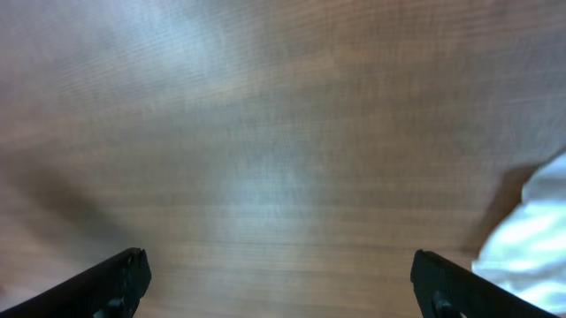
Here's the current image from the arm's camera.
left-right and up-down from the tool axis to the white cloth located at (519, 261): 149 mm right, 62 mm down
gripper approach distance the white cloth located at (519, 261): 64 mm
